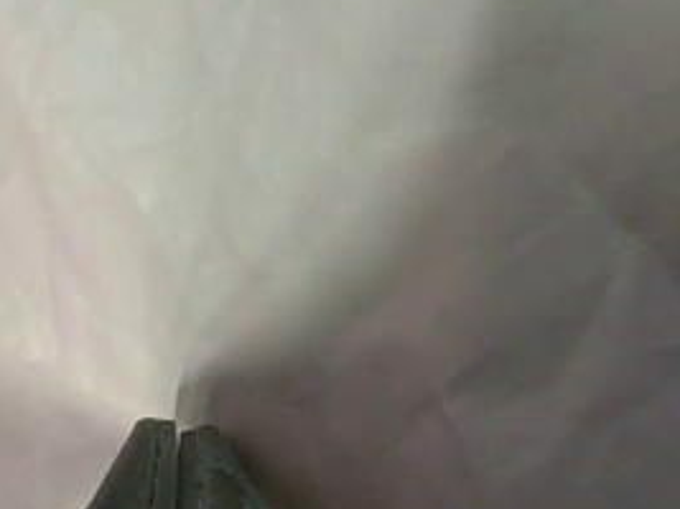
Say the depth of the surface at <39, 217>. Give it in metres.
0.150m
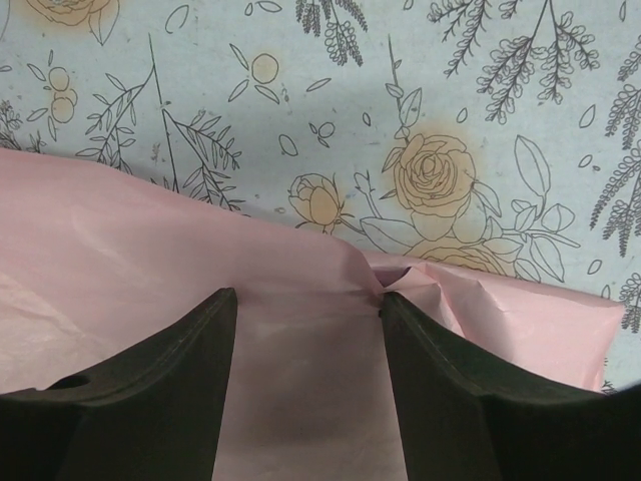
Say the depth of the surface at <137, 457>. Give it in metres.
0.067m
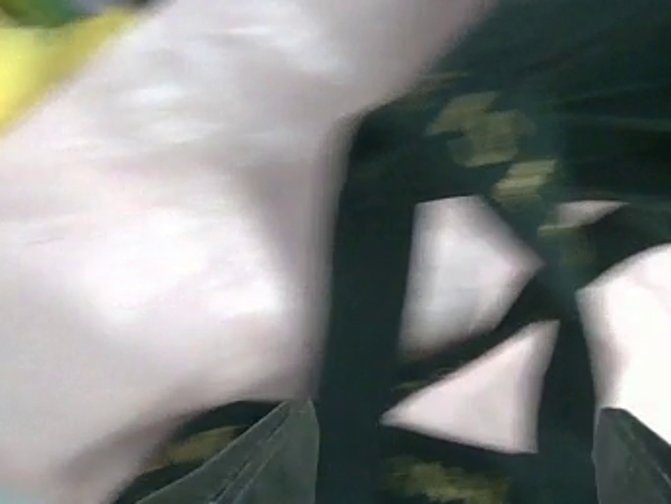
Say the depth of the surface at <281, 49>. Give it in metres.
0.209m
